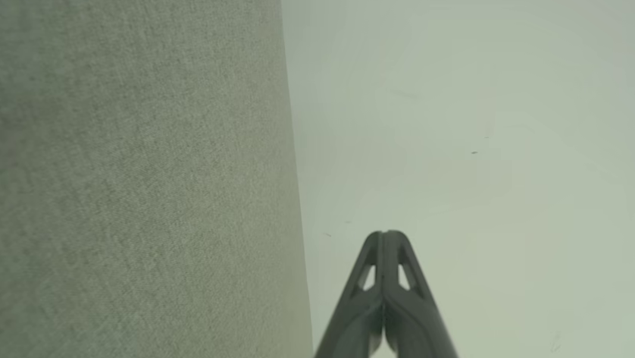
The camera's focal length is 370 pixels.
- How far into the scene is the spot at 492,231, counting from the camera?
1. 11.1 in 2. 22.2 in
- 2.
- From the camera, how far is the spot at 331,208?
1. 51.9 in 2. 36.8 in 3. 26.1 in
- 3.
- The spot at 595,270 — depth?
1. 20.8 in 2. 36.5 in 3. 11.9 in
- 1.
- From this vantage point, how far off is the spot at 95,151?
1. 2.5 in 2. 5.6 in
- 2.
